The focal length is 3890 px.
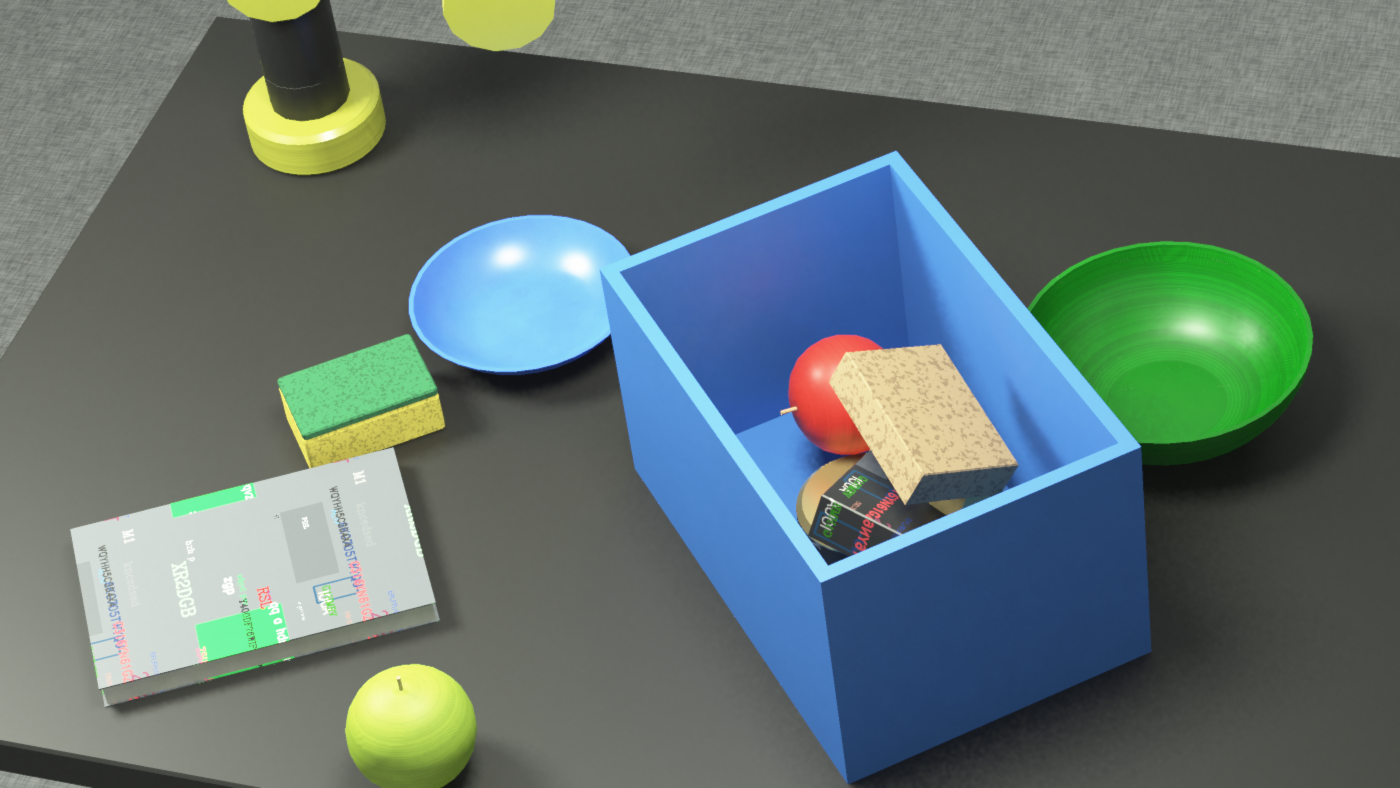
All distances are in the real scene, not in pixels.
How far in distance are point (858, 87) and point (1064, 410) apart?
1878 millimetres

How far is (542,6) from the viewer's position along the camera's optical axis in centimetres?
250.3

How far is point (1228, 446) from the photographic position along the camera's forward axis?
2346 mm

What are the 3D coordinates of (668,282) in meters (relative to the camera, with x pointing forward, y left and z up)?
(2.349, 0.019, 0.067)

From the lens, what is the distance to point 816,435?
2.364 meters

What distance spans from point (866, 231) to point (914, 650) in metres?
0.317

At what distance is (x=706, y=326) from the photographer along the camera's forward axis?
238.5 centimetres

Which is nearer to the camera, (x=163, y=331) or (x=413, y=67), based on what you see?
(x=163, y=331)

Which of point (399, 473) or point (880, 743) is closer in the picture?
point (880, 743)

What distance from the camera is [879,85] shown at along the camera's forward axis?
4.086m

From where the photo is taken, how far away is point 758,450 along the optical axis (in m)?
2.442

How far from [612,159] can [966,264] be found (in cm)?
43.0

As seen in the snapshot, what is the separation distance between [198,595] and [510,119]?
48.4cm

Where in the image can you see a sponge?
(361, 402)

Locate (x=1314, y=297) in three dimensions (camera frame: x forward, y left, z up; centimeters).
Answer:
(248.9, -39.3, 6.2)

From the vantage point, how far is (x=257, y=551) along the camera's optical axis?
7.900ft

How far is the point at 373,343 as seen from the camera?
2559 millimetres

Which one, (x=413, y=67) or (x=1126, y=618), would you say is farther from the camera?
(x=413, y=67)

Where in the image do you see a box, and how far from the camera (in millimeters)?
[923, 424], 2247 millimeters
